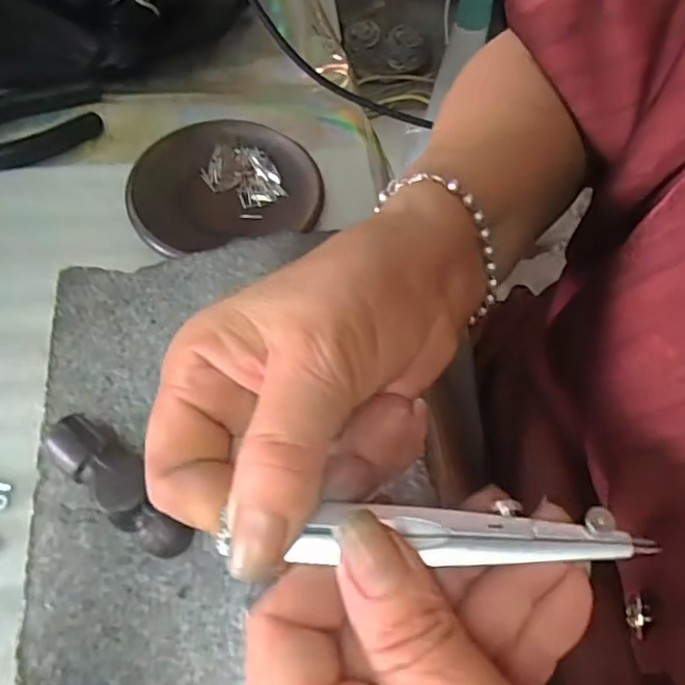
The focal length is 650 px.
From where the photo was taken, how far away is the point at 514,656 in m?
0.174

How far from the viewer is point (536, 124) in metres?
0.284

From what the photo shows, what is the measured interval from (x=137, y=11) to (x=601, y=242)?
0.379 m

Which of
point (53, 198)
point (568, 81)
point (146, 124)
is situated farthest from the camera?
point (146, 124)

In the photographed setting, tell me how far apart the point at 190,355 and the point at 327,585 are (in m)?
0.072

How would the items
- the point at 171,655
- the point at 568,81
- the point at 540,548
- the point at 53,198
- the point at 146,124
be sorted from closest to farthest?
the point at 540,548, the point at 171,655, the point at 568,81, the point at 53,198, the point at 146,124

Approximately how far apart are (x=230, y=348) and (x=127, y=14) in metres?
0.379

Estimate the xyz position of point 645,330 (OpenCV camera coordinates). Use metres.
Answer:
(0.098, -0.005, 0.212)

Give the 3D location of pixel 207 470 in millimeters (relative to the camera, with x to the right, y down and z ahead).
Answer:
(-38, 35, 187)

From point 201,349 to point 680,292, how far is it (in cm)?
14.8

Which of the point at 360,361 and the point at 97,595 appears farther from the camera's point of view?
the point at 97,595

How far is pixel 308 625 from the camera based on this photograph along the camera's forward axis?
16.6 centimetres

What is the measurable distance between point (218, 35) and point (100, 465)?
0.382m

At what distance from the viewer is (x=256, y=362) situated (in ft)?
0.620

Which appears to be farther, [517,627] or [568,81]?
[568,81]

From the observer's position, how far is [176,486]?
0.184 metres

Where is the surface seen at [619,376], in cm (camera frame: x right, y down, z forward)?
(9.0, 1.0, 21.6)

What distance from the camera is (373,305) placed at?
183mm

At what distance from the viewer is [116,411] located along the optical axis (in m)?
0.267

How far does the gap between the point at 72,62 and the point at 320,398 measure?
1.249 feet

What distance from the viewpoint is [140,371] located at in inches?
10.90

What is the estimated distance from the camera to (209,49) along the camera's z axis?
48.4cm

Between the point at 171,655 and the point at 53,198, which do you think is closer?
the point at 171,655
